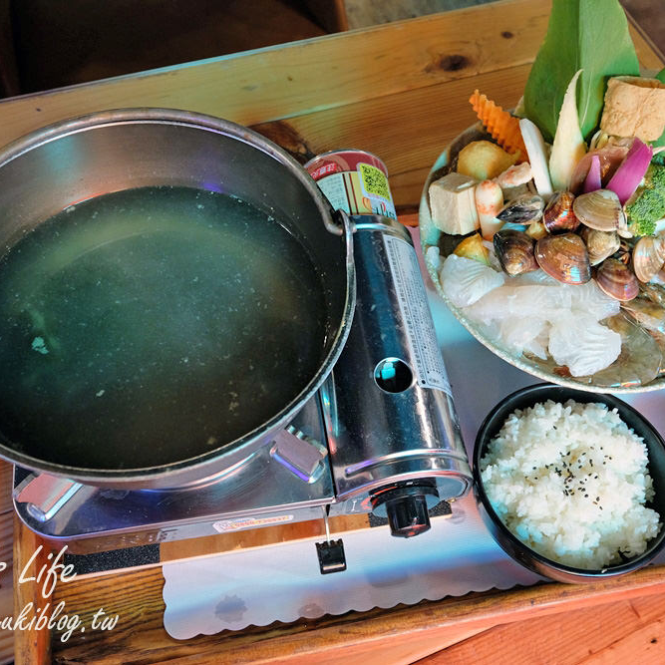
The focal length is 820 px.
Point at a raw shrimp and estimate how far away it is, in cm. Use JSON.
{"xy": [629, 358], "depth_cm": 51.1}
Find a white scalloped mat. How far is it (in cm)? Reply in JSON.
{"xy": [457, 532], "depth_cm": 51.3}
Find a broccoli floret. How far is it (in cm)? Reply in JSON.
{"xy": [658, 198], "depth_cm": 48.7}
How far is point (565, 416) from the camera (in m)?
0.52
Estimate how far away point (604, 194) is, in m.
0.49
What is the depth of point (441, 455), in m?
0.44
